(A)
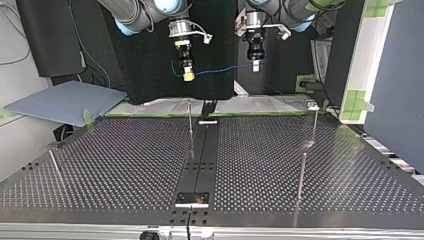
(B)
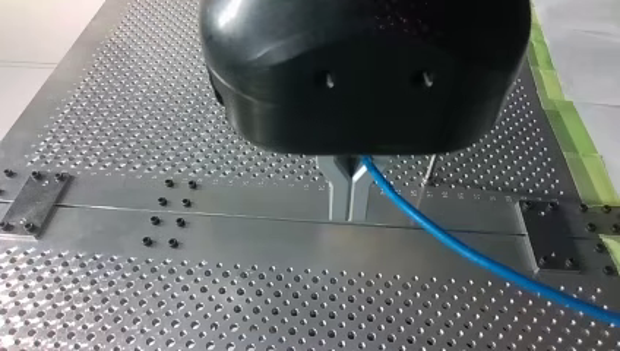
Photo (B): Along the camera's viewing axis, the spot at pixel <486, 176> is 0.597 meters out.
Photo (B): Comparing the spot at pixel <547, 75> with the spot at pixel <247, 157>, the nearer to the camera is the spot at pixel <247, 157>.
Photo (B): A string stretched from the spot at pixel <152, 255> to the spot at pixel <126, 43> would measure 0.456 meters.
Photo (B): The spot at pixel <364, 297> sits 0.479 meters from the camera.
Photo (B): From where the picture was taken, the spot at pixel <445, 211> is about 0.558 meters away.
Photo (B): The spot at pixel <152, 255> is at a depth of 0.508 meters.
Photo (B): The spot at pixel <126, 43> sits 0.784 meters from the camera.
